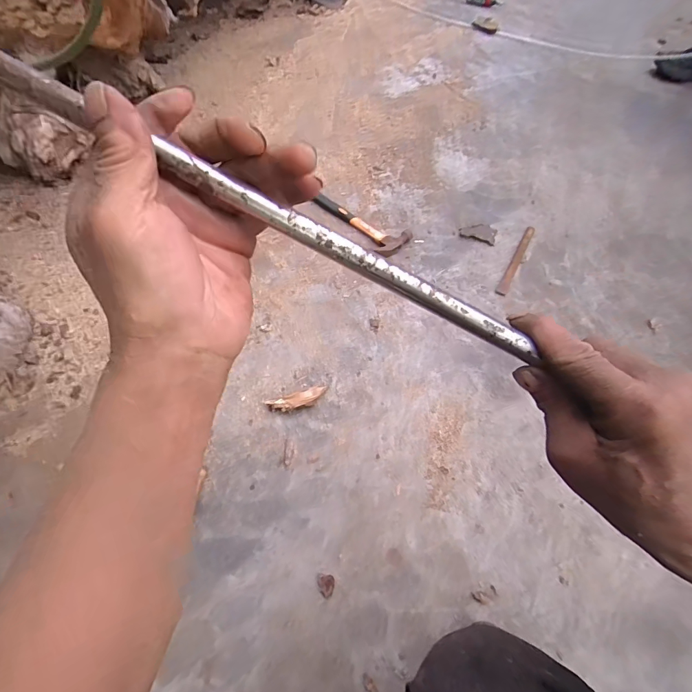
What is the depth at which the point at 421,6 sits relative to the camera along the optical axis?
1.698m

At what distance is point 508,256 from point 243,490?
0.820m

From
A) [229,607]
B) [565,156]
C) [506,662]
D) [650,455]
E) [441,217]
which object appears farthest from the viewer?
[565,156]

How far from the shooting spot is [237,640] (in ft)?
2.003

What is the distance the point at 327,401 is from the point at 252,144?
641 millimetres

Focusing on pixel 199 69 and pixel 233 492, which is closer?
pixel 233 492

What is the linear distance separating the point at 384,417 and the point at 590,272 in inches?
26.05

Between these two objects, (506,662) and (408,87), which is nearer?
(506,662)

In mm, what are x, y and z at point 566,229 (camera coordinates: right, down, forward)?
(596, -315, 1090)

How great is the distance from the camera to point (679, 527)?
0.205 metres

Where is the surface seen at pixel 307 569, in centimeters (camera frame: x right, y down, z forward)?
(-6.2, 36.5, 65.6)

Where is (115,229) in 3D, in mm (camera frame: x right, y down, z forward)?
(-96, -49, 168)

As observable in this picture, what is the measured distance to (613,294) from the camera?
0.990 meters

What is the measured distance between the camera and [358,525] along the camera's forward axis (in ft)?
2.269

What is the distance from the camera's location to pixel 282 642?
2.000 feet

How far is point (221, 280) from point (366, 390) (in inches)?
24.68

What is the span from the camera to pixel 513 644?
12.58 inches

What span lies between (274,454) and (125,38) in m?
1.183

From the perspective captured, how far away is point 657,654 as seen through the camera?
59.4 cm

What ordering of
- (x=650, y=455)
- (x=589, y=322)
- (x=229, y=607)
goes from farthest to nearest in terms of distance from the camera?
(x=589, y=322) → (x=229, y=607) → (x=650, y=455)

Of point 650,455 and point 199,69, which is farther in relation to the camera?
point 199,69

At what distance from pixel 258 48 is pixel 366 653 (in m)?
1.827

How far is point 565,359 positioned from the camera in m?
0.224
